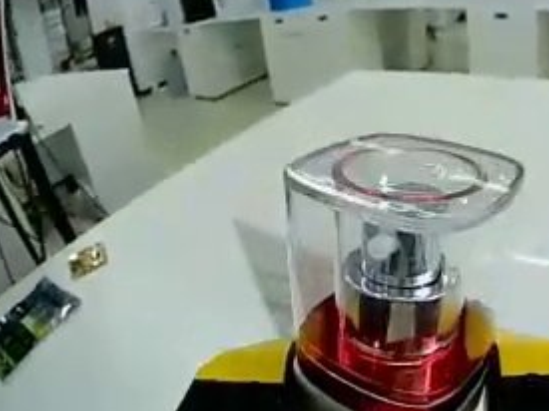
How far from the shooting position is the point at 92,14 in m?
4.541

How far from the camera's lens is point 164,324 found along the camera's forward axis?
1.455ft

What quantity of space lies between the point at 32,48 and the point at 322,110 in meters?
5.623

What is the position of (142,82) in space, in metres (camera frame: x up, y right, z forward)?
(1.325, -1.565, 4.556)

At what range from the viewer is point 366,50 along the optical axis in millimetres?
2707

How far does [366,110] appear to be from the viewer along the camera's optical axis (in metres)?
0.833

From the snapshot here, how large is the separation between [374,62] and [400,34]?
422mm

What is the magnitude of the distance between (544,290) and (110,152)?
7.015 feet

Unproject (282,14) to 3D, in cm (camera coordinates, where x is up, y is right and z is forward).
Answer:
(131.5, 0.7, 275.1)

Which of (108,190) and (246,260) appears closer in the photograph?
(246,260)

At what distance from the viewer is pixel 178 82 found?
4.341m

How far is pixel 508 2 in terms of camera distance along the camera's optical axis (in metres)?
1.893

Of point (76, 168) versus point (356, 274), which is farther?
point (76, 168)

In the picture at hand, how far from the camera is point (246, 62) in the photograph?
3.876 metres

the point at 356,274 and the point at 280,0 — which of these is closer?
the point at 356,274

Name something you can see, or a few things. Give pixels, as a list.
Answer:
- upright clear-capped red bottle (400,276)

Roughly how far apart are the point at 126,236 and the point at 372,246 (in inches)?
23.33

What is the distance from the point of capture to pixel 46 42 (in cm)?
495.9
